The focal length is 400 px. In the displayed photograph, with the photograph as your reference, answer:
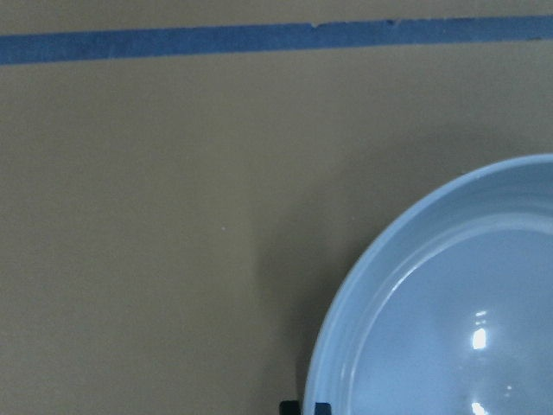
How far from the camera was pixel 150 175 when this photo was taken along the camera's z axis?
14.6 centimetres

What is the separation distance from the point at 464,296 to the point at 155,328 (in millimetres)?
120

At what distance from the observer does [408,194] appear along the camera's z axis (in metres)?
0.163

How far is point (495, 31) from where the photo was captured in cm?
16.5

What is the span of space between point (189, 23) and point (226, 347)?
12.1cm

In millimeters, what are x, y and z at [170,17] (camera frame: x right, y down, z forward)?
(-38, -68, 143)

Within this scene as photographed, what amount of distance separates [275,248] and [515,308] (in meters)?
0.099

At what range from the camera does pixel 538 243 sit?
163 millimetres

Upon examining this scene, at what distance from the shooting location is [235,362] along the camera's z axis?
0.513ft

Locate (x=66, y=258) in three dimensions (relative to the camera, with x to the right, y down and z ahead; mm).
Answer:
(-75, 17, 143)

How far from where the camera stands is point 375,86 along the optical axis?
15.8 centimetres

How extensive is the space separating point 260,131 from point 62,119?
0.069 meters

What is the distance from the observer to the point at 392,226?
0.494 ft

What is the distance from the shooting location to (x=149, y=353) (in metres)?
0.151

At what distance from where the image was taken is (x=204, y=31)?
145 millimetres

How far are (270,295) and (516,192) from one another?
0.338 ft

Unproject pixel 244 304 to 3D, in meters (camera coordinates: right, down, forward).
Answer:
(-0.013, 0.037, 0.155)

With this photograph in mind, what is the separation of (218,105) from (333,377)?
11.1 cm
